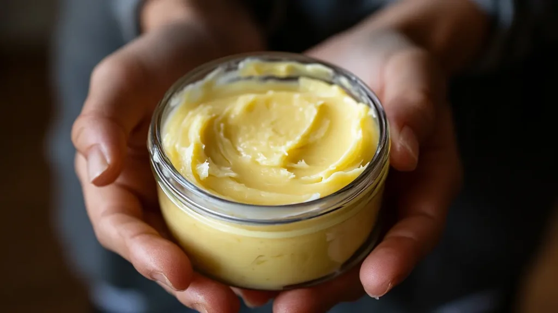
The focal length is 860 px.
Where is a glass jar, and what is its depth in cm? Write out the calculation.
Position in the image: (278, 226)
Endpoints: (156, 178), (378, 223)
Apparent size = √((378 − 156)² + (223 − 178)²) = 227 px
Real size ≈ 8.4 cm
Depth = focal length × real size / apparent size = 860 × 8.4 / 227 = 31.8 cm
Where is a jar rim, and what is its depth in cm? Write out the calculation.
Position in the image: (301, 207)
Endpoints: (147, 140), (388, 146)
Apparent size = √((388 − 147)² + (146 − 140)²) = 241 px
Real size ≈ 9.2 cm
Depth = focal length × real size / apparent size = 860 × 9.2 / 241 = 32.8 cm
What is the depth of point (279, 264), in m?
0.317
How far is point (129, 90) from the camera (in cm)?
36.0
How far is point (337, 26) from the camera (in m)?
0.453
